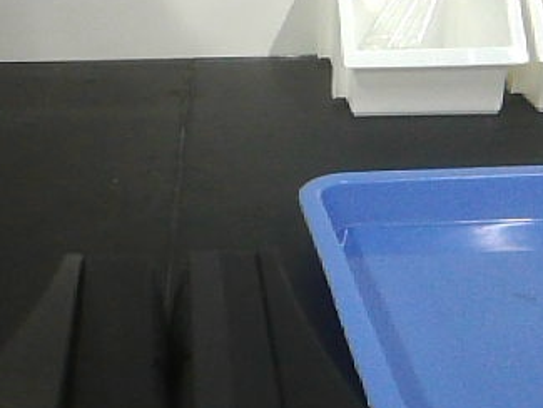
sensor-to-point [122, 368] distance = 3.6 inches
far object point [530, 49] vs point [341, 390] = Point [530, 49]
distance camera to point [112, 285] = 4.1 inches
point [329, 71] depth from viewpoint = 34.3 inches
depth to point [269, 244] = 21.2 inches
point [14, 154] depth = 26.3 inches
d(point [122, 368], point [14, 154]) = 24.1 inches
